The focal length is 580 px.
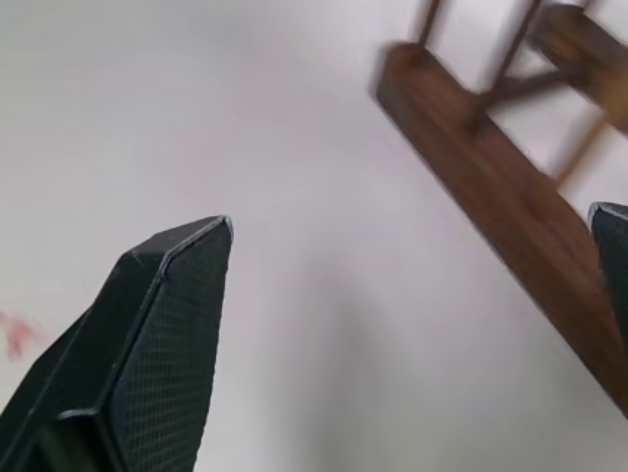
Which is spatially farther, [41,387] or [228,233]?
[228,233]

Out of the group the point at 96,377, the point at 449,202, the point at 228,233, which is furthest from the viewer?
the point at 449,202

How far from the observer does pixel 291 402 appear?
0.16 meters

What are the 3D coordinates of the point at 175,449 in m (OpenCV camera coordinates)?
(-0.018, 0.027, 0.078)

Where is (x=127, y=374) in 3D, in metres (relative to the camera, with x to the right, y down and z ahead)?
(-0.020, 0.015, 0.065)

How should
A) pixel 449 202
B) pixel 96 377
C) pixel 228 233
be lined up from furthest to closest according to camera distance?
pixel 449 202 > pixel 228 233 > pixel 96 377

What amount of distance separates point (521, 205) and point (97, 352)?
161mm

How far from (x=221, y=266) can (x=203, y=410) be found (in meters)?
0.02

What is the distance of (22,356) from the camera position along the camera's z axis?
0.536ft

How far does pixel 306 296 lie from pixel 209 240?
0.301 ft

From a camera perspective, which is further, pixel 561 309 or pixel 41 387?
pixel 561 309

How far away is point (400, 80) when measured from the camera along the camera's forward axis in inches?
8.81

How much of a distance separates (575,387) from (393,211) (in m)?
0.08

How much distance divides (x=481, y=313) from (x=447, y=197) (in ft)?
0.16

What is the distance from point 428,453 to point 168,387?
10.5cm

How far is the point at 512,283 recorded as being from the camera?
0.649 feet

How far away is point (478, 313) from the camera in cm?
18.9

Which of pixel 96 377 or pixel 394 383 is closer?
pixel 96 377

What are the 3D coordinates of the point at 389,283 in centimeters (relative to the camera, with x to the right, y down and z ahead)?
(2.5, 1.5, 19.1)

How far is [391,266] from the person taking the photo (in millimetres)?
195

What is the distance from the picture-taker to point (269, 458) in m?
0.15

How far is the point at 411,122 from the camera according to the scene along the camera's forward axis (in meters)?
0.22

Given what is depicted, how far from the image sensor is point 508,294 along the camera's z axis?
0.640 ft
